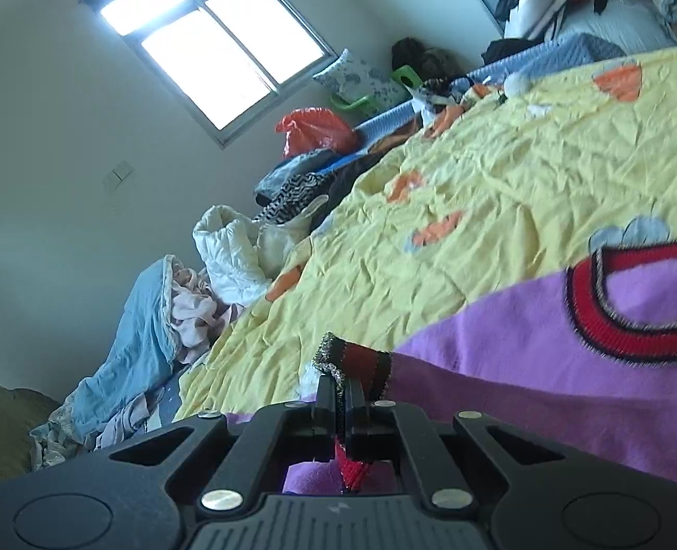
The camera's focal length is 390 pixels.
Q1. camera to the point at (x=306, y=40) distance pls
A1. 2.43 m

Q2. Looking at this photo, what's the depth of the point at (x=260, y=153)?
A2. 2.29 m

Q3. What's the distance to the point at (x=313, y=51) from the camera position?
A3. 2.45 m

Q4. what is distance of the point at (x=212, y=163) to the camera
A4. 2.15 m

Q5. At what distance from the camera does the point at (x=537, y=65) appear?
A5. 0.73 m

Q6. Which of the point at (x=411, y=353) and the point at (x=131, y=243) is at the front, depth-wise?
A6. the point at (x=411, y=353)

